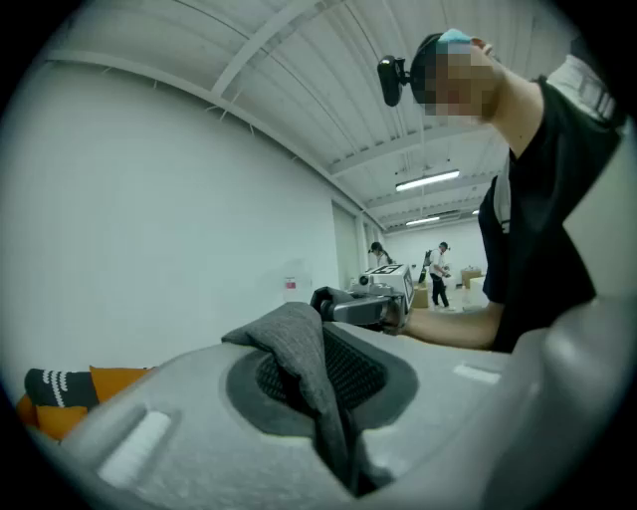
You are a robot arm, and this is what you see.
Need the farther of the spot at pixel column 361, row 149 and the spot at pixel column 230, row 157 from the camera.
I'd go with the spot at pixel column 361, row 149.
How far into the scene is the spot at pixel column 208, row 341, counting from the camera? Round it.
Roughly 0.9 metres.
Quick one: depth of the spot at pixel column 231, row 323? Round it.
About 1.0 metres from the camera.
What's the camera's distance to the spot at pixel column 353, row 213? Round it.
Depth: 3.8 metres.
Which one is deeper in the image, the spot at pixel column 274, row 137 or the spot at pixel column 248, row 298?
I'd go with the spot at pixel column 274, row 137.
